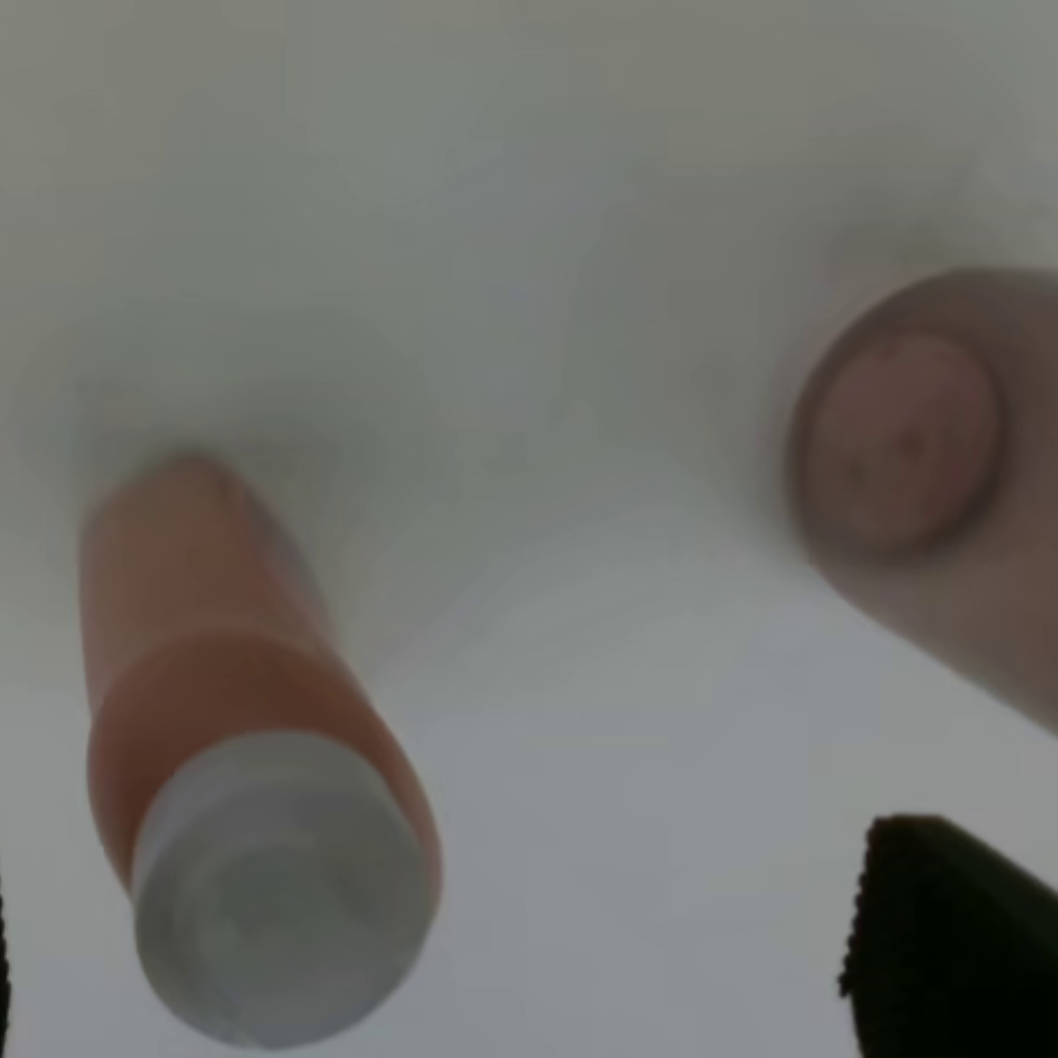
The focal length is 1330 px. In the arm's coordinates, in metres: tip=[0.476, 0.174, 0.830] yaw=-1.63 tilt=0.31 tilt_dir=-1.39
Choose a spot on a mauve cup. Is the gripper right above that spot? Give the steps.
Mauve cup: at (915, 466)
Spot straight below the gripper: (436, 862)
Gap right in the picture: about 0.100 m
Gap up in the picture: about 0.012 m
Picture right, in the arm's axes = (cos(yaw), sin(yaw)) = (cos(-1.63), sin(-1.63)) = (-0.059, -0.998)
Picture up, in the arm's axes = (-sin(yaw), cos(yaw)) = (0.998, -0.059)
Move = gap right * picture right + gap up * picture up = 0.100 * (-0.059, -0.998) + 0.012 * (0.998, -0.059) = (0.006, -0.101) m
Goal = tip + move = (0.476, 0.174) + (0.006, -0.101) = (0.482, 0.073) m
Distance to move = sqrt(0.006^2 + (-0.101)^2) = 0.101 m
Lined up (within 0.02 m)? 0.101 >= 0.02, so no
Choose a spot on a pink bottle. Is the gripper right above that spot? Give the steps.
Pink bottle: at (212, 662)
Spot straight below the gripper: (436, 862)
Gap right in the picture: about -0.016 m
Gap up in the picture: about 0.012 m
Picture right, in the arm's axes = (cos(yaw), sin(yaw)) = (cos(-1.63), sin(-1.63)) = (-0.059, -0.998)
Picture up, in the arm's axes = (-sin(yaw), cos(yaw)) = (0.998, -0.059)
Move = gap right * picture right + gap up * picture up = -0.016 * (-0.059, -0.998) + 0.012 * (0.998, -0.059) = (0.013, 0.015) m
Goal = tip + move = (0.476, 0.174) + (0.013, 0.015) = (0.489, 0.189) m
Distance to move = sqrt(0.013^2 + 0.015^2) = 0.01985 m
Lined up (within 0.02 m)? 0.01985 < 0.02, so yes
